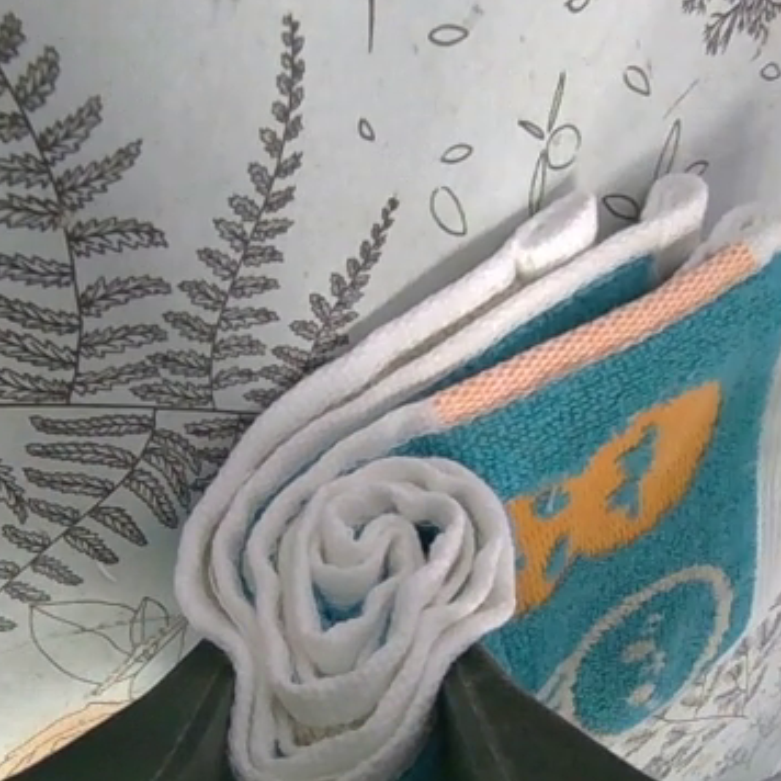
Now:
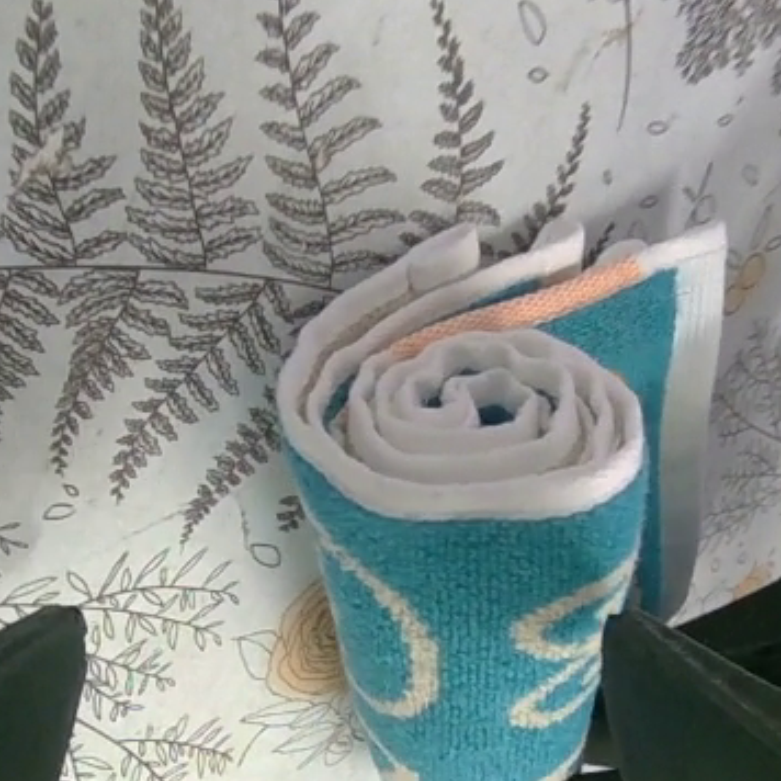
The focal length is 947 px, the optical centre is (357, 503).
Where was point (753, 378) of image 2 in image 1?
hidden
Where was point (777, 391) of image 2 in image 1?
hidden
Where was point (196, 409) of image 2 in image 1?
out of view
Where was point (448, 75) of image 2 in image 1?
out of view
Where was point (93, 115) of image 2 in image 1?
out of view
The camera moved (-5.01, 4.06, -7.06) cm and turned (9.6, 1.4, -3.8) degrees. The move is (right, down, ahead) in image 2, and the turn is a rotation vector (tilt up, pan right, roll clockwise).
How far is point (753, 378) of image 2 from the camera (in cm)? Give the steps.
In image 1: hidden, so can't triangulate
Depth by eye ≈ 26.4 cm
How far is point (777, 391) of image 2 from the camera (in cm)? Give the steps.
In image 1: hidden, so can't triangulate
Depth by eye ≈ 27.5 cm
